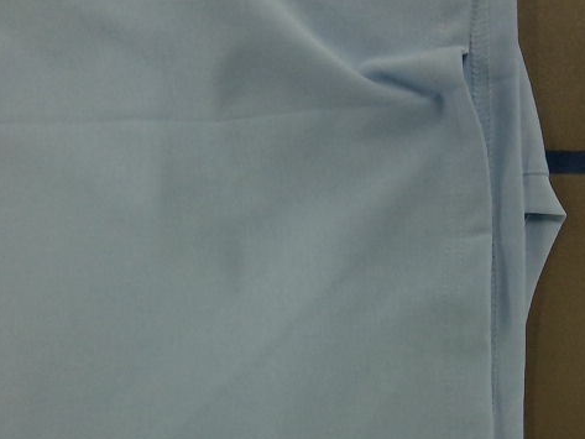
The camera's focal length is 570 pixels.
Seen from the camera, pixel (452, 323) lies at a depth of 249 millimeters.
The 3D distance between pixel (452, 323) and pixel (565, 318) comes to 48 millimeters.
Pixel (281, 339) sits 266 millimeters from the camera.
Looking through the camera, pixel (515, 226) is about 239 millimeters away.
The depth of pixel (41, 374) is 312 millimeters.
